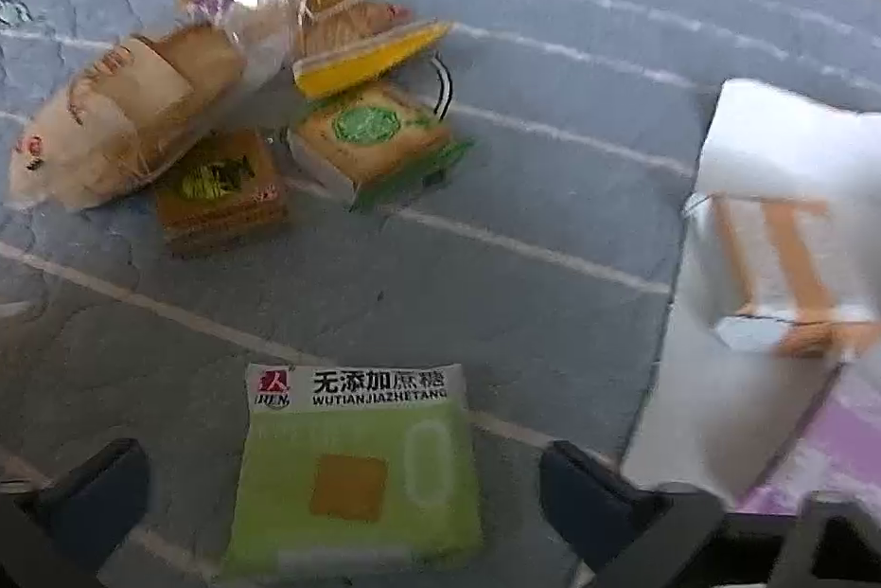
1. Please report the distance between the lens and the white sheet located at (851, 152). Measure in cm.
22.3 cm.
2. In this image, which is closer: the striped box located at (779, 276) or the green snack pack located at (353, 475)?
The green snack pack.
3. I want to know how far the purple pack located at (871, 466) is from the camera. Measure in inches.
5.2 in.
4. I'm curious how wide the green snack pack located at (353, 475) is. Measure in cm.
5.2 cm.
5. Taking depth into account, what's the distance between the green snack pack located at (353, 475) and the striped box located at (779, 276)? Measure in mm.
134 mm.
